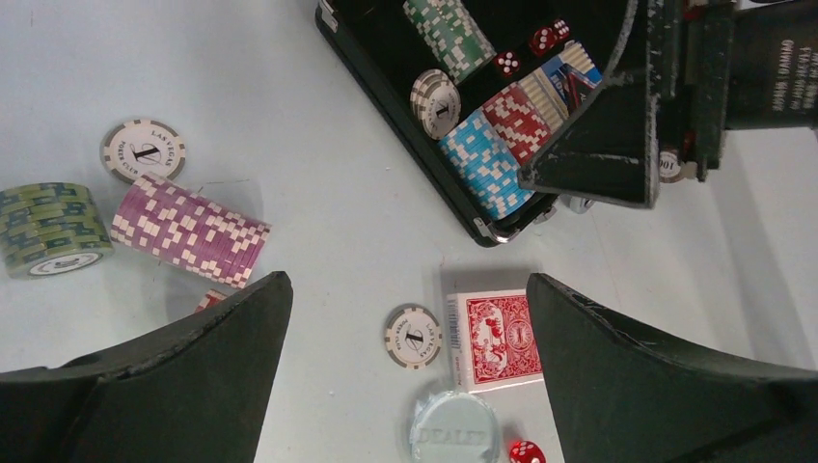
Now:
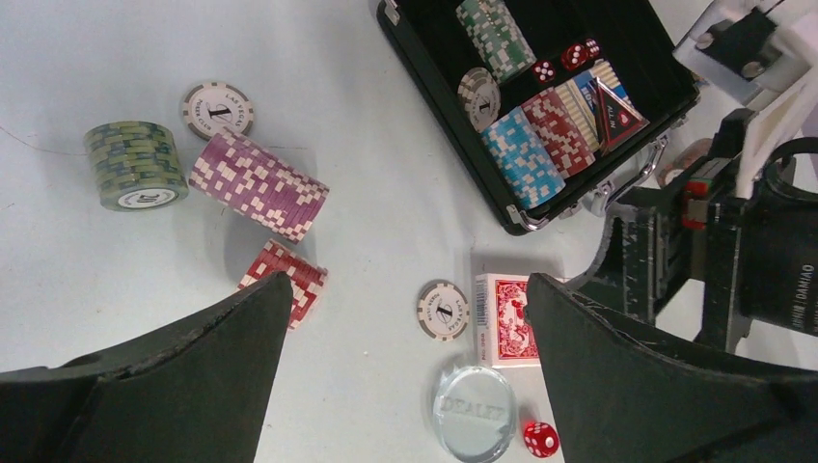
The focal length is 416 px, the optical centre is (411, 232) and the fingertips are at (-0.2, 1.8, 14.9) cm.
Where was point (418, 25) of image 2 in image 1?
[360, 29]
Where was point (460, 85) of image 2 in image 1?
[412, 92]
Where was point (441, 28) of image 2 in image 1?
[388, 28]
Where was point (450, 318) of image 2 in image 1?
[421, 344]
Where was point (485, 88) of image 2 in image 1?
[440, 91]
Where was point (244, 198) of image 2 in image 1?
[173, 251]
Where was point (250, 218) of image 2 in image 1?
[185, 270]
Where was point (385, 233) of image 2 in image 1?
[343, 262]
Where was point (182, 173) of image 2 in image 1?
[103, 231]
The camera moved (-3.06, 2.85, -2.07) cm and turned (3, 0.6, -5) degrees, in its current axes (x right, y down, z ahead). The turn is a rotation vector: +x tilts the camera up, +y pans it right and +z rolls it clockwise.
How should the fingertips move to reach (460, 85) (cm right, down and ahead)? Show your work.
Match in image 1: (412, 92)
Lens distortion: small
Corrected for the turn = (412, 92) rotated by (-3, -0.6, 5) degrees = (419, 116)
Shift in x = 419 - 460 = -41 px
Pixels from centre = 419 - 411 = 8 px
Depth = (focal length × move right - pixels from centre × move ahead) / shift = (416 × (-3.06) - 8 × (-2.07)) / (-41) = (-1272.96 - (-16.56)) / (-41) = -1256.4 / (-41) = 30.6 cm
Right of the camera = (x - centre x) × depth / focal length = (460 - 411) × 30.6 / 416 = 3.6 cm
Down from the camera = (y - centre y) × depth / focal length = (85 - 232) × 30.6 / 416 = -10.8 cm
From the fingertips = (right, down, depth) - fingertips = (3.6, -10.8, 30.6) - (-0.2, 1.8, 14.9) = (3.8, -12.6, 15.7) cm
Is that point where the fingertips would close? no
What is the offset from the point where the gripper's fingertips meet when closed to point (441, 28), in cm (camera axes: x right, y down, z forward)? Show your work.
Match in image 1: (388, 28)
Lens distortion: small
Corrected for the turn = (388, 28) rotated by (-3, -0.6, 5) degrees = (401, 53)
Shift in x = 401 - 441 = -40 px
Pixels from centre = 401 - 411 = -10 px
Depth = (focal length × move right - pixels from centre × move ahead) / shift = (416 × (-3.06) - (-10) × (-2.07)) / (-40) = (-1272.96 - 20.7) / (-40) = -1293.66 / (-40) = 32.3 cm
Right of the camera = (x - centre x) × depth / focal length = (441 - 411) × 32.3 / 416 = 2.3 cm
Down from the camera = (y - centre y) × depth / focal length = (28 - 232) × 32.3 / 416 = -15.8 cm
From the fingertips = (right, down, depth) - fingertips = (2.3, -15.8, 32.3) - (-0.2, 1.8, 14.9) = (2.5, -17.6, 17.4) cm
Is that point where the fingertips would close? no
